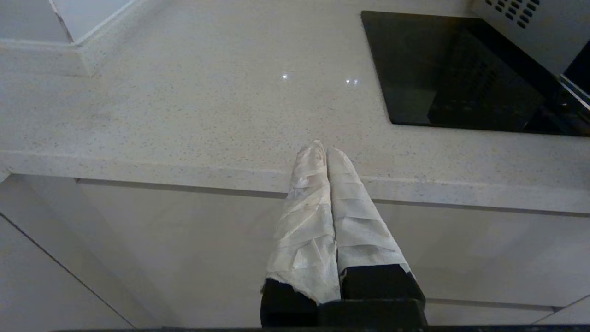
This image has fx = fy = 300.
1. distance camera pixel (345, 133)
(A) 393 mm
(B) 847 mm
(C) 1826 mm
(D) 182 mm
A
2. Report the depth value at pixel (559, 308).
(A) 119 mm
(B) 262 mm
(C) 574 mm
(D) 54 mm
C
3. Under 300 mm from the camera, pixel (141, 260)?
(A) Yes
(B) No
B
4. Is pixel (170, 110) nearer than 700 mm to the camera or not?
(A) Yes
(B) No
A
